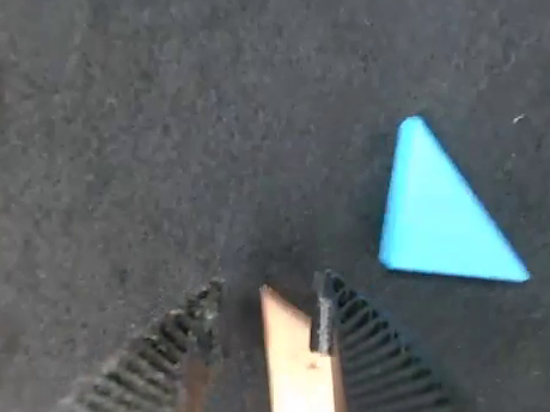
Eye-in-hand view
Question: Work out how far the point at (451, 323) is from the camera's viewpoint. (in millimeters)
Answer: 139

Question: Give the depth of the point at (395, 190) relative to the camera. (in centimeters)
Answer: 12.6

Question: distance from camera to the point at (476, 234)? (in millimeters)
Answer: 126

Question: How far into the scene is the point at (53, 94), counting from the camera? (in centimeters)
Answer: 11.9

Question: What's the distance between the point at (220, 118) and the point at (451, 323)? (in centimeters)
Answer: 7.8

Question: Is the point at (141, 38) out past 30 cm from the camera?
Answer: No.

